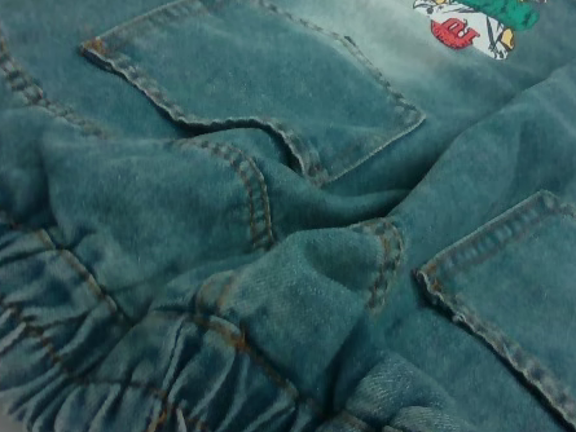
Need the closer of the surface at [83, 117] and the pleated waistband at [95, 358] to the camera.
pleated waistband at [95, 358]

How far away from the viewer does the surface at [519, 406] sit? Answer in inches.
10.5

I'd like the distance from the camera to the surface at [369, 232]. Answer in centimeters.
28.0

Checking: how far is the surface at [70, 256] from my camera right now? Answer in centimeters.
23.5

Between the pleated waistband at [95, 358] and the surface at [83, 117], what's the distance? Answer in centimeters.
10.2

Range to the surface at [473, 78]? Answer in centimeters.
42.0

